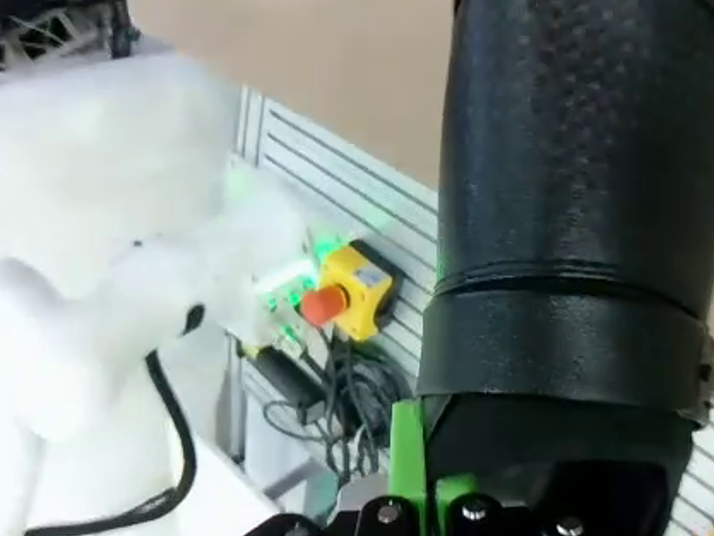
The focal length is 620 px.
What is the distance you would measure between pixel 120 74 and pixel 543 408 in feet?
6.43

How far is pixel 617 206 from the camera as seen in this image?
0.373 feet

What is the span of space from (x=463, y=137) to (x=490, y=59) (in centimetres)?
1.9

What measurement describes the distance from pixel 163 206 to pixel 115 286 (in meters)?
1.39

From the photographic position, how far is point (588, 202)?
0.12m

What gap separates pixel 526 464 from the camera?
11.7cm

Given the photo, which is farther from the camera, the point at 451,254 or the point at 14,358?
the point at 14,358

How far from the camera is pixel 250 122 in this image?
79.3 cm

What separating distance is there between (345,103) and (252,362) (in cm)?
54.5

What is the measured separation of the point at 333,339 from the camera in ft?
2.54

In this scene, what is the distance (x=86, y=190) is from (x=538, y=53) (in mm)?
1827

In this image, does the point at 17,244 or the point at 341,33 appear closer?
the point at 341,33

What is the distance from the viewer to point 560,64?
11.7 cm

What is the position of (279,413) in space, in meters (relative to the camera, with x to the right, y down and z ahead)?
(-0.122, 0.225, 0.947)

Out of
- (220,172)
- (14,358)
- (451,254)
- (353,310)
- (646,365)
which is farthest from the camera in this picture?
(220,172)

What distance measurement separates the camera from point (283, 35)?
0.49m

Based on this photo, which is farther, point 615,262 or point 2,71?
point 2,71

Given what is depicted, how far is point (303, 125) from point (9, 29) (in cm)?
285.0

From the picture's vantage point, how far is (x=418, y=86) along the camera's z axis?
16.18 inches

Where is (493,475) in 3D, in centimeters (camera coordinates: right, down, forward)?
(2.7, 4.1, 11.7)

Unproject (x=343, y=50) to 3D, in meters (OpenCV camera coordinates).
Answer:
(-0.012, -0.162, 0.447)

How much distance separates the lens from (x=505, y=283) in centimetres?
12.1

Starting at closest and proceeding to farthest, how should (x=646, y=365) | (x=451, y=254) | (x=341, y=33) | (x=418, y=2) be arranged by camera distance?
(x=646, y=365) < (x=451, y=254) < (x=418, y=2) < (x=341, y=33)
